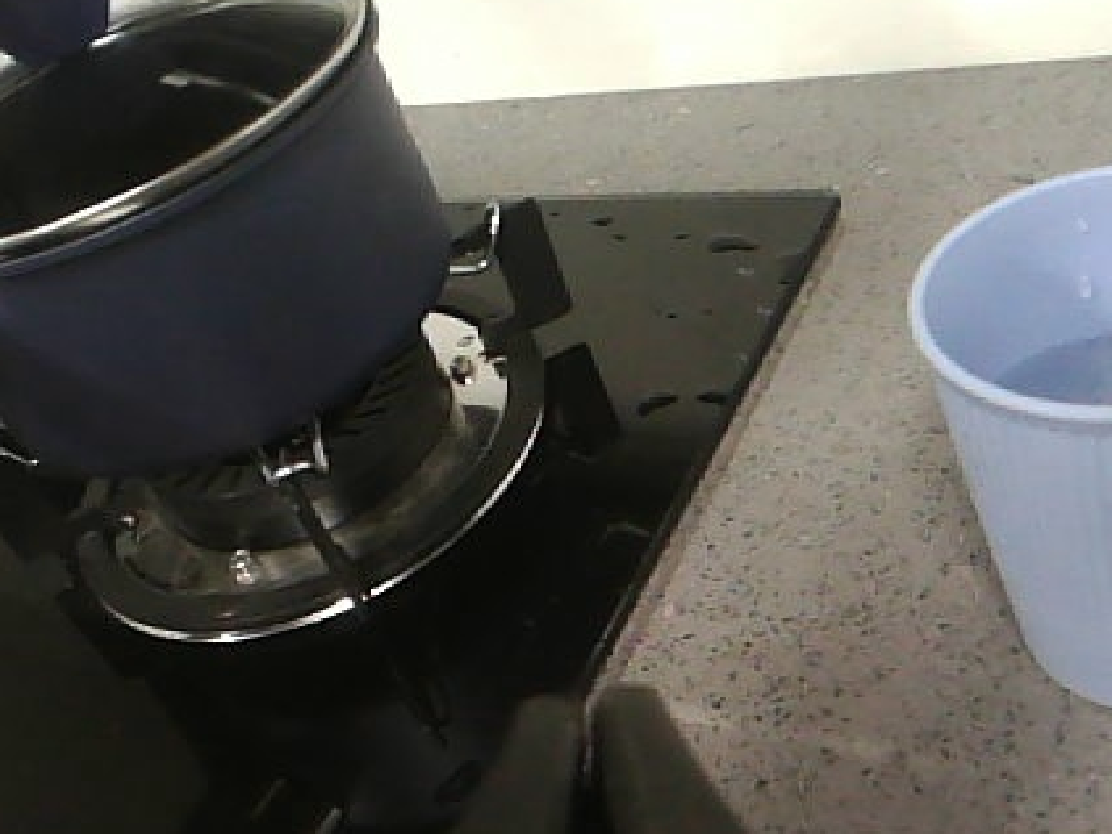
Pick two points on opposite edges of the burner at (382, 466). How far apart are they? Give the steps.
Physical span ≈ 16.5 cm
Opposite edges: (104, 607), (541, 386)
Span in pixels = √((541 - 104)² + (607 - 386)²) = 490 px
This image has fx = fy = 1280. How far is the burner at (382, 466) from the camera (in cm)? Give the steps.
Distance = focal length × physical span / span in pixels = 1280 × 16.5 / 490 = 43.1 cm
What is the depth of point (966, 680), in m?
0.326
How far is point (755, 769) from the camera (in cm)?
32.4
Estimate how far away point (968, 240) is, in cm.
28.7
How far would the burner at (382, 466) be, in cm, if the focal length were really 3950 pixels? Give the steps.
Distance = focal length × physical span / span in pixels = 3950 × 16.5 / 490 = 133.0 cm
